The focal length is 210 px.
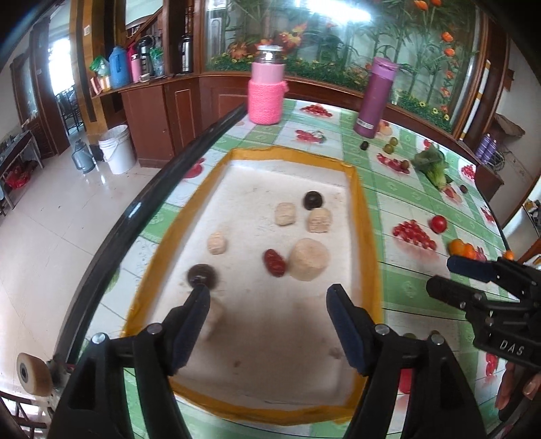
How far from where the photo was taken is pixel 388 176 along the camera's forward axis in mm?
341

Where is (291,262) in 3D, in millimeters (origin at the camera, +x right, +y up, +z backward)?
(24, -28, -195)

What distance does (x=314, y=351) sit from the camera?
6.15 inches

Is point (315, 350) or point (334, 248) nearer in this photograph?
point (315, 350)

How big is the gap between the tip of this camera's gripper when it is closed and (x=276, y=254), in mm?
73

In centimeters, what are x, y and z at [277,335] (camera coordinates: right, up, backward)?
(0.9, -9.0, -16.5)

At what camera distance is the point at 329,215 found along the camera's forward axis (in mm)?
226

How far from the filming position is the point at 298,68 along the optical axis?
0.94m

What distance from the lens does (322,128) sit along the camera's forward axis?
1.443ft

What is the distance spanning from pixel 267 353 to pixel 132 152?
75.22 inches

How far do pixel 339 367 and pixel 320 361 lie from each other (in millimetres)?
20

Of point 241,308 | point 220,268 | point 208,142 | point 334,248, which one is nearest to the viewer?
point 241,308

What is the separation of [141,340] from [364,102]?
565mm

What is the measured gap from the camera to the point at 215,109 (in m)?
1.20

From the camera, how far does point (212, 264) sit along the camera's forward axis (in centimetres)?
20.3

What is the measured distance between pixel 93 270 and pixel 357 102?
134.3 centimetres

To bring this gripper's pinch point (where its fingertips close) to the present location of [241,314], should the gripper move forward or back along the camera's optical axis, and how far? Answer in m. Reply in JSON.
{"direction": "forward", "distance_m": 0.045}

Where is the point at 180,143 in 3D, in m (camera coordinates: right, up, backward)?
(-0.639, 0.656, -1.337)

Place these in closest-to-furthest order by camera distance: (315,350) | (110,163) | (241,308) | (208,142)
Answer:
(315,350), (241,308), (208,142), (110,163)

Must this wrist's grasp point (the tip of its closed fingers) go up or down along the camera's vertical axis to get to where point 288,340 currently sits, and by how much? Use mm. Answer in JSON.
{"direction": "down", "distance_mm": 59}

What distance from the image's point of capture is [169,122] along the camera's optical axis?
1.16 metres

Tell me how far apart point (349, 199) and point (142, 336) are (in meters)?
0.28

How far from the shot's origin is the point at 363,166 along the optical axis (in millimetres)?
349

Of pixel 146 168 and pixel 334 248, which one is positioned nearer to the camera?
pixel 334 248

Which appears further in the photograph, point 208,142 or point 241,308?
point 208,142

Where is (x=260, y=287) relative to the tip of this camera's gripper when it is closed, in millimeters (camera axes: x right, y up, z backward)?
(-6, -18, -63)

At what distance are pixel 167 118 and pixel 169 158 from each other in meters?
0.34
